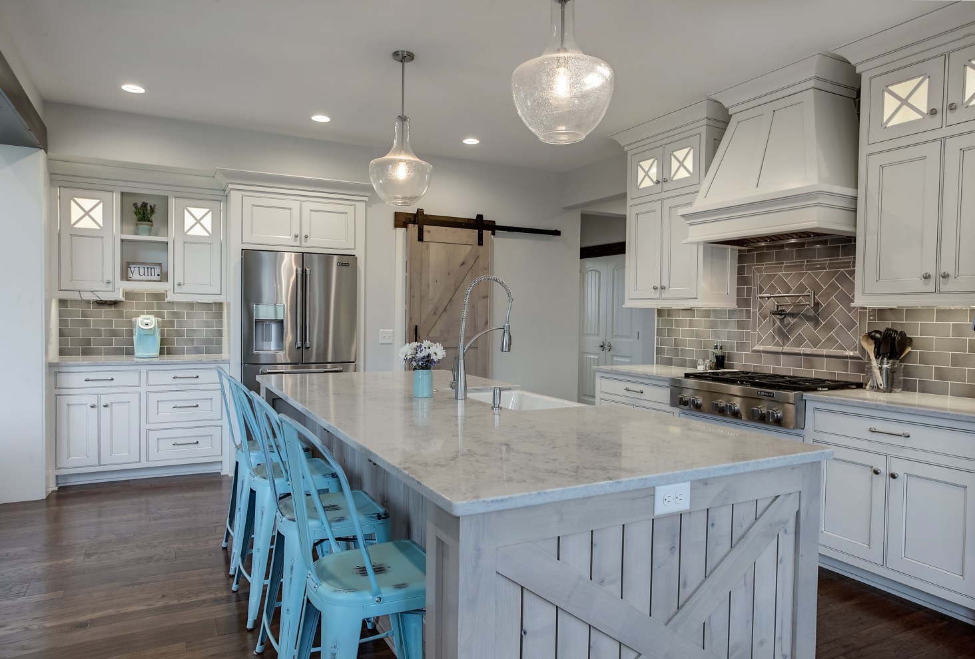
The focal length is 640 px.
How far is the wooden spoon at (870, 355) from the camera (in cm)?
349.7
